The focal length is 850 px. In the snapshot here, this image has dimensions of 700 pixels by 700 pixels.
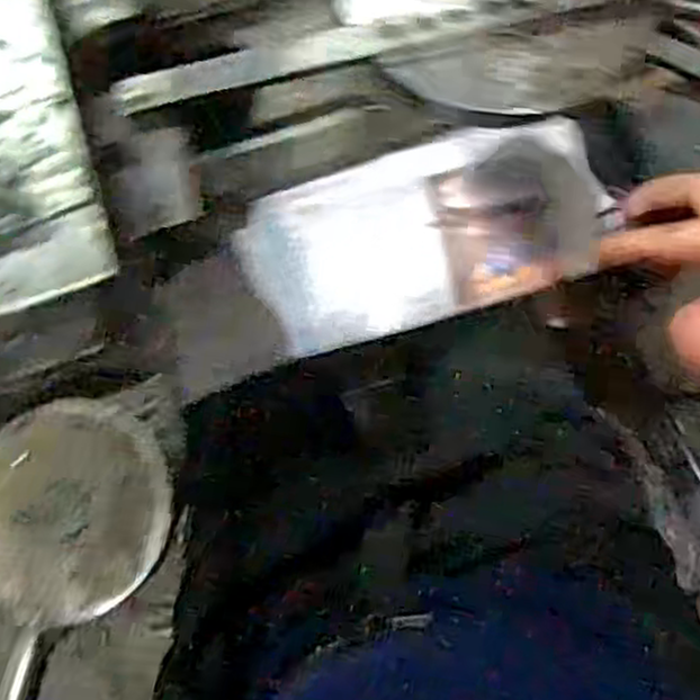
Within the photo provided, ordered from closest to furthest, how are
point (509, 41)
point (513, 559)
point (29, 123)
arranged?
1. point (29, 123)
2. point (509, 41)
3. point (513, 559)

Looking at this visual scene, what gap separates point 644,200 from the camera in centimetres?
37.7

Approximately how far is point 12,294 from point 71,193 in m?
0.055

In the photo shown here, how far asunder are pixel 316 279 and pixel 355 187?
0.070 meters

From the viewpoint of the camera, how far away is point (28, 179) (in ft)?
1.364

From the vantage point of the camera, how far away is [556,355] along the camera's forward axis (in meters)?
0.624

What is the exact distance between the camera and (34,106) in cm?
42.1

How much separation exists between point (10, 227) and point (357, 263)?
0.813 ft

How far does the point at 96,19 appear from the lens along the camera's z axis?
1.643ft

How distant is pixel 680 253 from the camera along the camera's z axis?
33.8 cm

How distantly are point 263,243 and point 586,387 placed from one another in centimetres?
25.5

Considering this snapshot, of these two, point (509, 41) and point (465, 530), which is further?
point (465, 530)

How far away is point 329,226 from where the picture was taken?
581 millimetres

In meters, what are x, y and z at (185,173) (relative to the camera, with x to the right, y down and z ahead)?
(-0.092, -0.099, 0.481)

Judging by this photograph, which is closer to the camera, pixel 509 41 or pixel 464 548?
pixel 509 41

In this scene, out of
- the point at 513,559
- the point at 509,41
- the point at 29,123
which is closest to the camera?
the point at 29,123

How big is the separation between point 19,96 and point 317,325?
0.823 ft

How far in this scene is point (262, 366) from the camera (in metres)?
0.595

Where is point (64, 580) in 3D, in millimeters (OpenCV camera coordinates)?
(-133, 108, 422)

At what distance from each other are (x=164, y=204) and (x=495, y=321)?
26.8cm

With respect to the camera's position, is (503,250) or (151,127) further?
(503,250)

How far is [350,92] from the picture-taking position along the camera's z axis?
494mm

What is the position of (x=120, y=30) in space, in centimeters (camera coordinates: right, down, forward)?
(-13.6, -19.1, 50.9)
